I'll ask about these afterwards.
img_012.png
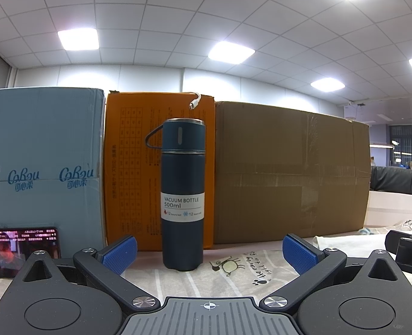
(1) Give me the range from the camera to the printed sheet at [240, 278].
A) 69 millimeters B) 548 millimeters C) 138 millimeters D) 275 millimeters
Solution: D
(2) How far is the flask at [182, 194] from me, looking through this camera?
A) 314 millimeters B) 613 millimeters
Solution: A
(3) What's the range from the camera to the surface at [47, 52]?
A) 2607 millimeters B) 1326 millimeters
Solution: A
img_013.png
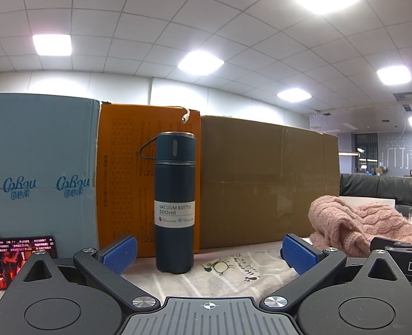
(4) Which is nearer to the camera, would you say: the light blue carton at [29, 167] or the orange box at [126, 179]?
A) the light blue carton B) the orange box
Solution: A
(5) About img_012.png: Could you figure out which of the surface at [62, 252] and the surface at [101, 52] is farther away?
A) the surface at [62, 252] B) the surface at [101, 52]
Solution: B
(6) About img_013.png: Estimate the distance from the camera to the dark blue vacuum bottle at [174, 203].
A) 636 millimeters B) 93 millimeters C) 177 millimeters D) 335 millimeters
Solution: D
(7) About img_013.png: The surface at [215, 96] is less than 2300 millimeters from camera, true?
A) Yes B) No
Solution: B
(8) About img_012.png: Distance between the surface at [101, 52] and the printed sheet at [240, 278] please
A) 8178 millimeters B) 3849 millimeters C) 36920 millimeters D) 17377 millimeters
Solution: B
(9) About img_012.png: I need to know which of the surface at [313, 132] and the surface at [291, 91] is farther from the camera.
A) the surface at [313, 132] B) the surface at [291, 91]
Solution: B
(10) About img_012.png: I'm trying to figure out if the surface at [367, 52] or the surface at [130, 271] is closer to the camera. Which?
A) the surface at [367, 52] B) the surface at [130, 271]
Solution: B
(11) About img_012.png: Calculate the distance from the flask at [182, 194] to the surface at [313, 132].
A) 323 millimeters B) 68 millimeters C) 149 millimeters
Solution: A
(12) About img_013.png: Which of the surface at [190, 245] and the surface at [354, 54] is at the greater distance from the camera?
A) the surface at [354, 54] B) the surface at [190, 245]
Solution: A
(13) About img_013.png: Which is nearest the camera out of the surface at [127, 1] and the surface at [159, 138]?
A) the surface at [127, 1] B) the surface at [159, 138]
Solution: B
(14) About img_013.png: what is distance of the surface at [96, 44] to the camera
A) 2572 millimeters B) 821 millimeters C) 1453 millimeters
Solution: A
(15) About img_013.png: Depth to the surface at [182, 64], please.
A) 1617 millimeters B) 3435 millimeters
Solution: B
